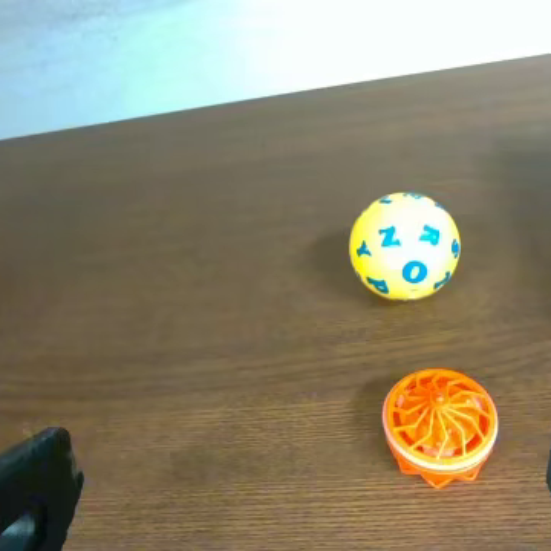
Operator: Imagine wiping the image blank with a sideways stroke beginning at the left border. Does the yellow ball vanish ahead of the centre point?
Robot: No
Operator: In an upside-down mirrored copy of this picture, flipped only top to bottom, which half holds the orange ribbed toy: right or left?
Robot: Right
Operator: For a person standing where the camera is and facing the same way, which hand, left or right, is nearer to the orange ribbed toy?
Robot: Right
